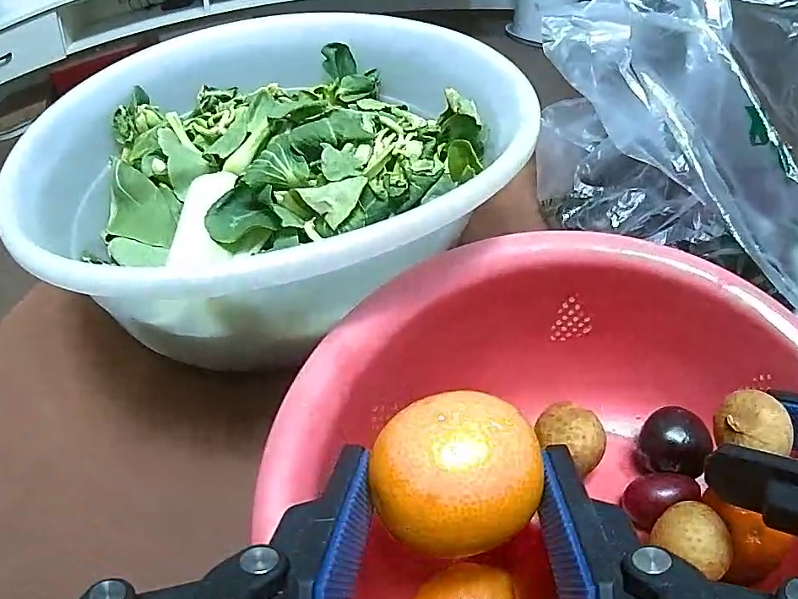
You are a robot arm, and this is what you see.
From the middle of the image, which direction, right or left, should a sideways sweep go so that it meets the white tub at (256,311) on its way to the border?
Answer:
left
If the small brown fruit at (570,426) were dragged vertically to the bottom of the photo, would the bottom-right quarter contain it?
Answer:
yes
